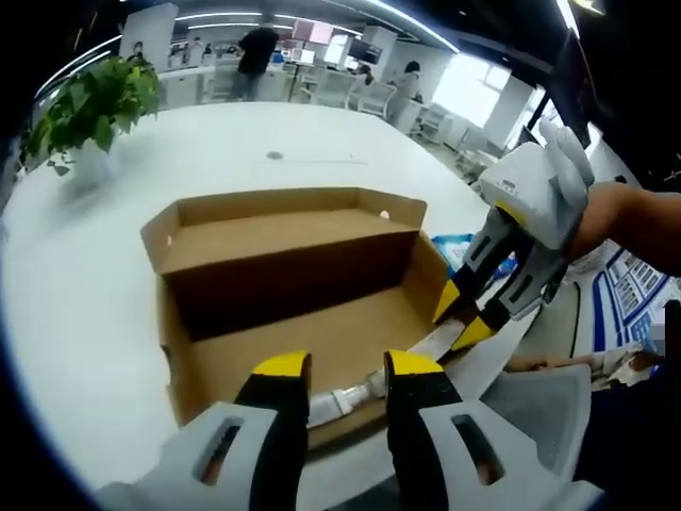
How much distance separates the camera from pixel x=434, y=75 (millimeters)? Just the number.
3452
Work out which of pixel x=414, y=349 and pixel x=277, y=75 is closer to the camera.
pixel x=414, y=349
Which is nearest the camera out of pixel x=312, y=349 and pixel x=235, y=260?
pixel x=235, y=260
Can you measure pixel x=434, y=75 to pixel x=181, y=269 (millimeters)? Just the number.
5467
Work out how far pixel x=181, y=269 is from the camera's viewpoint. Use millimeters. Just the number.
144
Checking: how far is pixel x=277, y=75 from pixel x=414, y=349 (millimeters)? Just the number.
3152
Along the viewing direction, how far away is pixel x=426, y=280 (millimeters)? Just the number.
276
